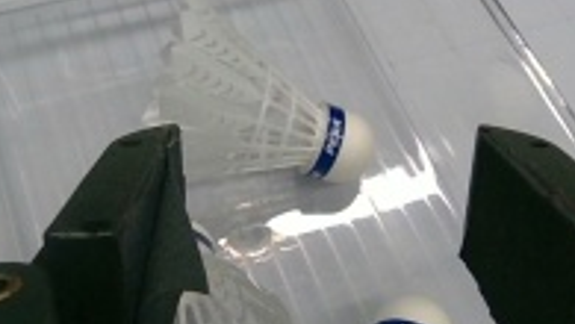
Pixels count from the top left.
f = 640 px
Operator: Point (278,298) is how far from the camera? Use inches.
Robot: About 8.3 inches.
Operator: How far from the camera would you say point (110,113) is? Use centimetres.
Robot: About 24.4 centimetres.
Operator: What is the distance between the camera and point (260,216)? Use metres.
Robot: About 0.229 metres.
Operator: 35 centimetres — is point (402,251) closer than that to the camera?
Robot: Yep.
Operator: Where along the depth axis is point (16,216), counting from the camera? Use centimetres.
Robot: About 22.0 centimetres.
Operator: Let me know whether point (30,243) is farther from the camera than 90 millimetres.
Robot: Yep.
